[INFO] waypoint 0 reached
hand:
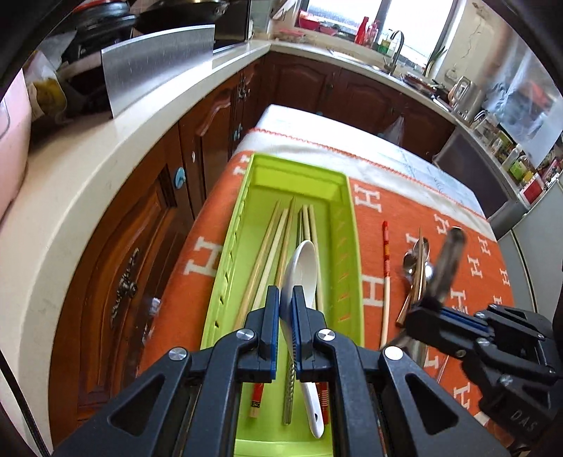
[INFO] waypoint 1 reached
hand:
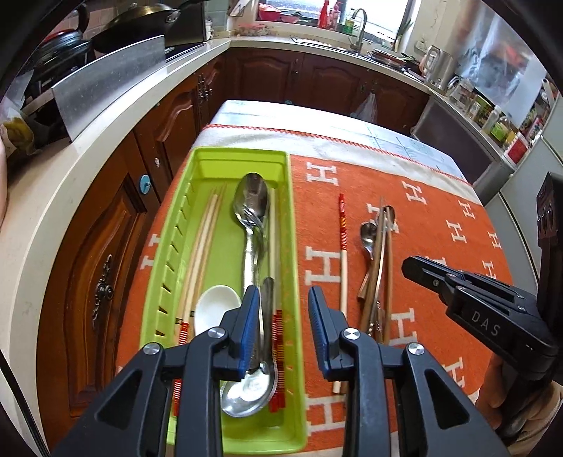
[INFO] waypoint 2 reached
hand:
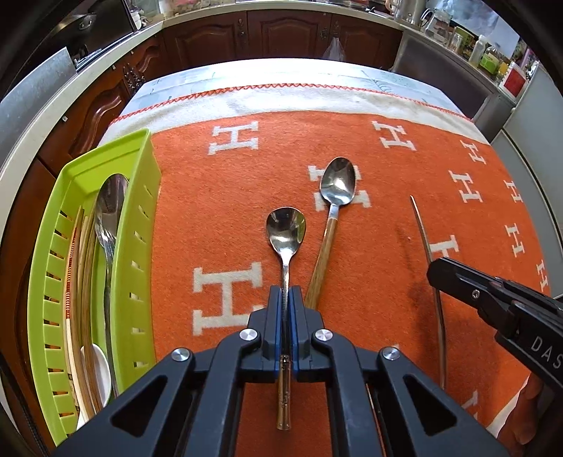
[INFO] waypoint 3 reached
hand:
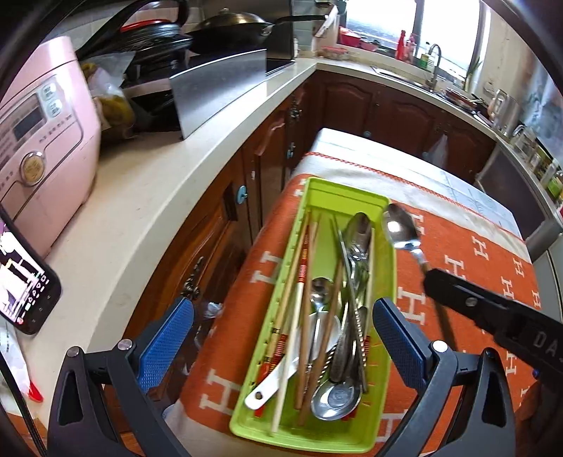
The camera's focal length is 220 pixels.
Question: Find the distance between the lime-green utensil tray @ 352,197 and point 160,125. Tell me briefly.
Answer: About 12 inches, straight-line.

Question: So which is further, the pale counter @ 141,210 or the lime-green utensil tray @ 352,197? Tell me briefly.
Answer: My answer is the lime-green utensil tray.

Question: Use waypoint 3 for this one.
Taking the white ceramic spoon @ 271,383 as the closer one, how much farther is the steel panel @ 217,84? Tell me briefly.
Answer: Approximately 4 inches.

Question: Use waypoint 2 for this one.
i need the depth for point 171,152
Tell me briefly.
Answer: It's about 7 inches away.

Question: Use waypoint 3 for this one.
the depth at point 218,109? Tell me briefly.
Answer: Maybe 11 inches.

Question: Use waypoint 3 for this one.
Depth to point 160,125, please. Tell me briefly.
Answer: 10 inches from the camera.

